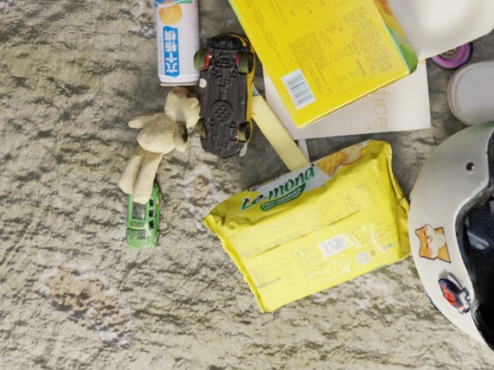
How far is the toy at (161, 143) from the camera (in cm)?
100.1
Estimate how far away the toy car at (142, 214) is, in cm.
103.3
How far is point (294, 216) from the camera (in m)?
0.949
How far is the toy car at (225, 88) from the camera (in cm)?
97.1
